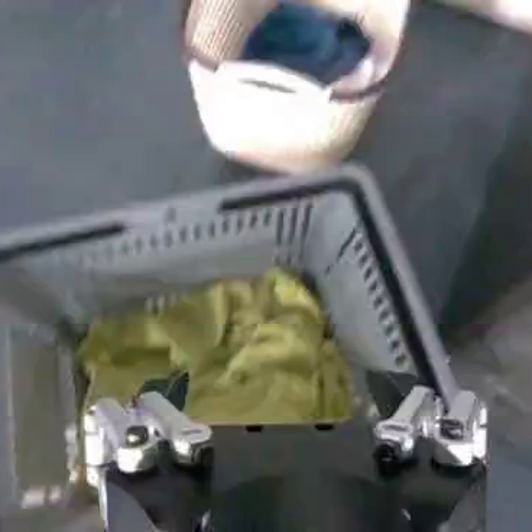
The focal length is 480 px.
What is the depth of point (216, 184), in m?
0.70
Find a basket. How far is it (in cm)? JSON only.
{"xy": [284, 125], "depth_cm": 59.4}
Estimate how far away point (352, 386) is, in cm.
55.2
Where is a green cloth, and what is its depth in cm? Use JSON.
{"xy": [239, 337], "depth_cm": 56.7}
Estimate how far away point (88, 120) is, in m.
0.75
